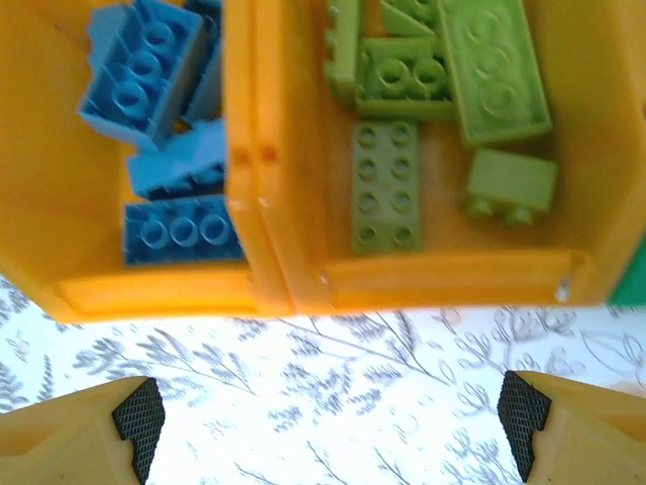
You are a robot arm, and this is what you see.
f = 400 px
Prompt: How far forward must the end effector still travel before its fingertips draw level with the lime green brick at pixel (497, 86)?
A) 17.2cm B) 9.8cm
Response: B) 9.8cm

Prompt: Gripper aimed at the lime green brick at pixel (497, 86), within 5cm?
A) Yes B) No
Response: B) No

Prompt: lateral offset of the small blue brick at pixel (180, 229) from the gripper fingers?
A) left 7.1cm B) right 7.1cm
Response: A) left 7.1cm

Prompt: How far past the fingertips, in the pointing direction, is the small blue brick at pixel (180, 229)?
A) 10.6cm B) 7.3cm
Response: A) 10.6cm

